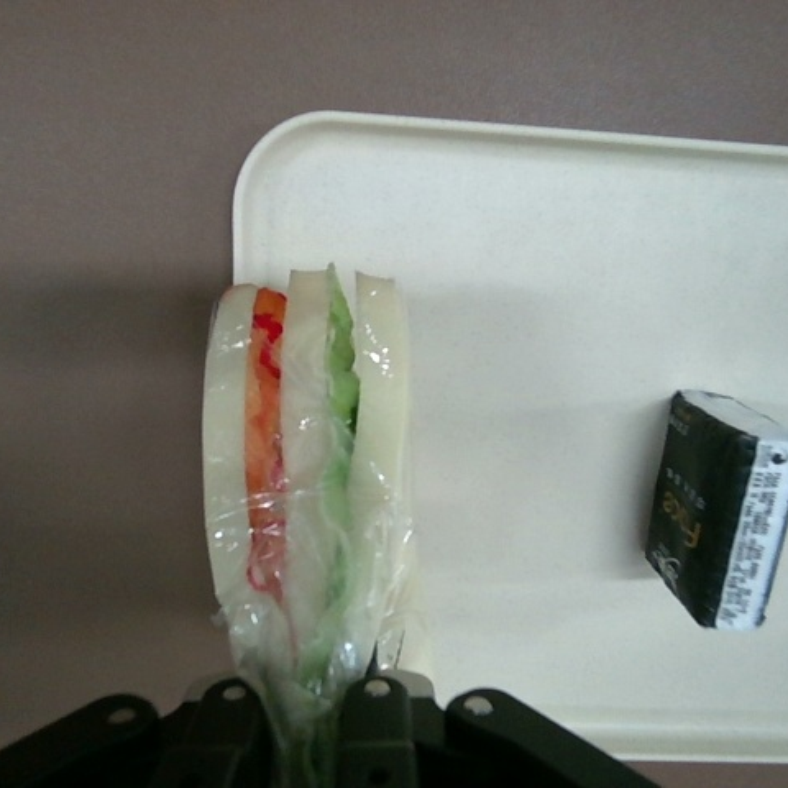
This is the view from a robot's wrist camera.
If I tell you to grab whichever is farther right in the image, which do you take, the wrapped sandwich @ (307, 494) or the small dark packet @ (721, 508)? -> the small dark packet
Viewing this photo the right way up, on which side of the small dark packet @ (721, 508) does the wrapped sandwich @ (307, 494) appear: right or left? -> left
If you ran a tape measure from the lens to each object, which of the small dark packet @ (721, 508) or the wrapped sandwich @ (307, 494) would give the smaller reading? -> the wrapped sandwich
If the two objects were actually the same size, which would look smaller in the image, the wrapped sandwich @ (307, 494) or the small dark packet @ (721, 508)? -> the small dark packet
